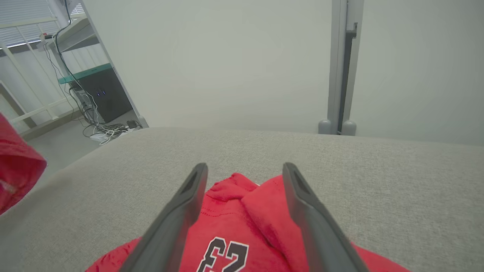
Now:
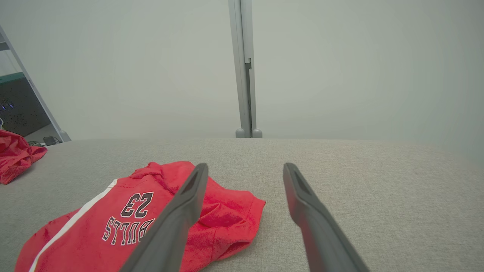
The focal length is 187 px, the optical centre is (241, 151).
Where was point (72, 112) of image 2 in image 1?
[149, 98]
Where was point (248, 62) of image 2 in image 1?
[353, 28]
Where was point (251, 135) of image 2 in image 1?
[339, 129]
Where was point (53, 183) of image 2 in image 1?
[122, 180]
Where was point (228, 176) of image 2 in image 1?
[360, 211]
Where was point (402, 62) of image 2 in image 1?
out of view
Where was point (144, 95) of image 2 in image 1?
[215, 79]
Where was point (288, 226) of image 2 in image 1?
out of view
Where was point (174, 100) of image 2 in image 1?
[247, 84]
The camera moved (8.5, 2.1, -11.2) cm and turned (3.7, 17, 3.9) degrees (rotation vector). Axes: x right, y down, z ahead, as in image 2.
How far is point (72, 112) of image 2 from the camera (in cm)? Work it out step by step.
Match in image 1: (149, 98)
Lens distortion: small
With the camera's turn undone = (149, 98) rotated by (-3.7, -17, -3.9) degrees = (64, 110)
Shift in x = 64 - 72 = -8 px, too small to triangulate
Depth: about 87.3 cm
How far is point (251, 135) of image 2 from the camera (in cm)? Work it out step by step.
Match in image 1: (339, 129)
Lens distortion: small
With the camera's turn undone = (339, 129) rotated by (-3.7, -17, -3.9) degrees = (275, 139)
Shift in x = 275 - 251 = 24 px
Pixels from centre = 275 - 241 = 34 px
Depth = (focal length * move right - pixels from centre * move ahead) / shift = (187 * 8.5 - 34 * (-11.2)) / 24 = (1589.5 - (-380.8)) / 24 = 1970.3 / 24 = 82.1 cm
